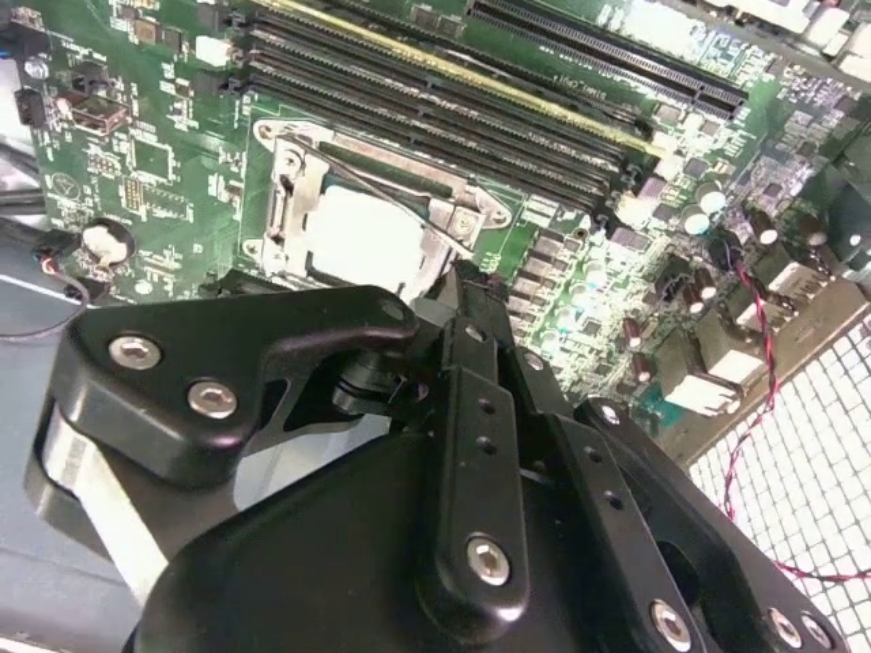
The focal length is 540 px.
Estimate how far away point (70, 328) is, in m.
0.07
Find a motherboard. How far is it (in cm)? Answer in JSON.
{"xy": [596, 150], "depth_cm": 18.3}
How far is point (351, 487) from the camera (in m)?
0.07
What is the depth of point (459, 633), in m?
0.06
